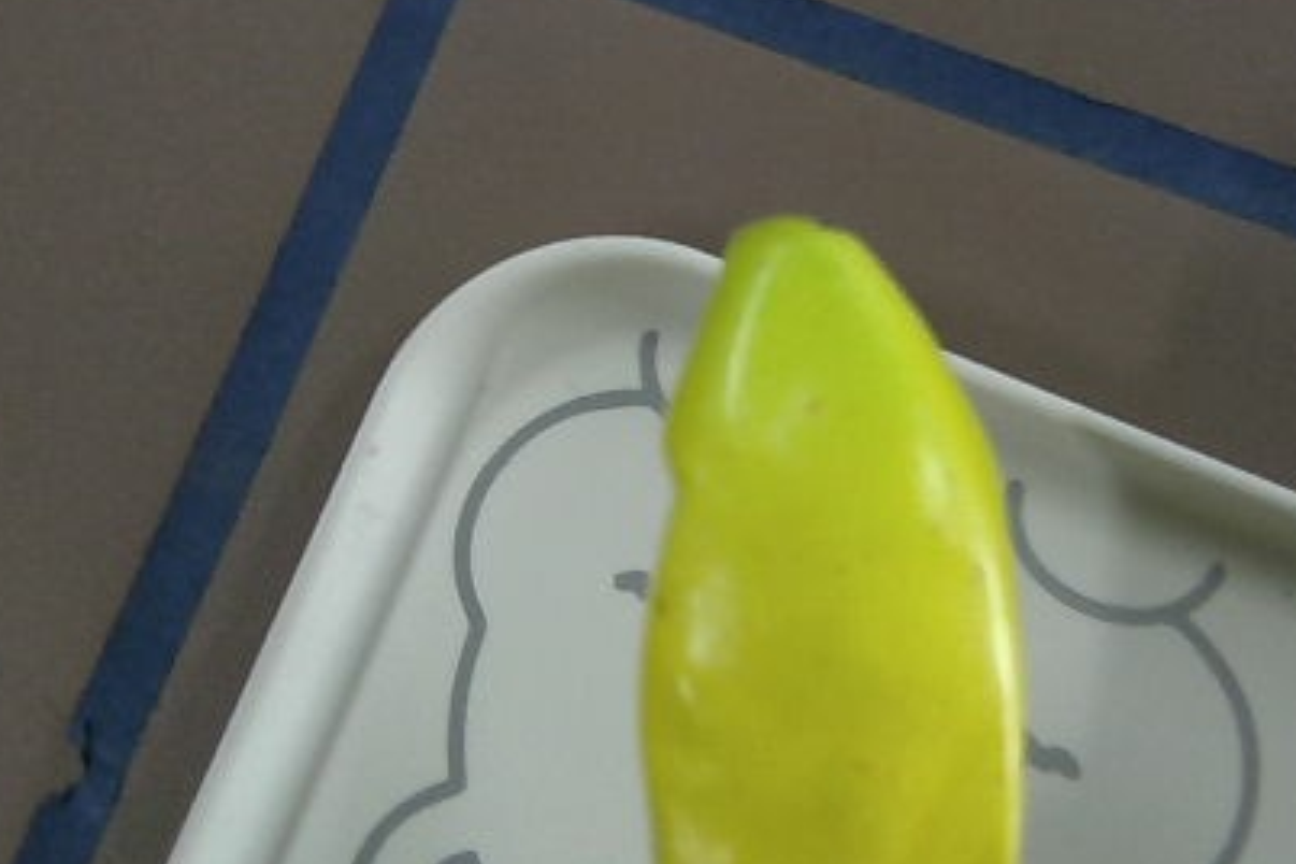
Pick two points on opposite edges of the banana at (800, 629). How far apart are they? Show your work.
True span ~ 3.5 cm
Endpoints: (649, 634), (1013, 623)
Span in pixels = sqrt((1013 - 649)**2 + (634 - 623)**2) = 364 px
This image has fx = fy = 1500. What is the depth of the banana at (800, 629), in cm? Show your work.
Distance from the camera = focal length * true span / span in pixels = 1500 * 3.5 / 364 = 14.4 cm
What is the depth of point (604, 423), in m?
0.21
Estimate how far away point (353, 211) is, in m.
0.22
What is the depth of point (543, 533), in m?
0.21
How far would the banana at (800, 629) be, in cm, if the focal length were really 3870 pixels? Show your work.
Distance from the camera = focal length * true span / span in pixels = 3870 * 3.5 / 364 = 37.2 cm
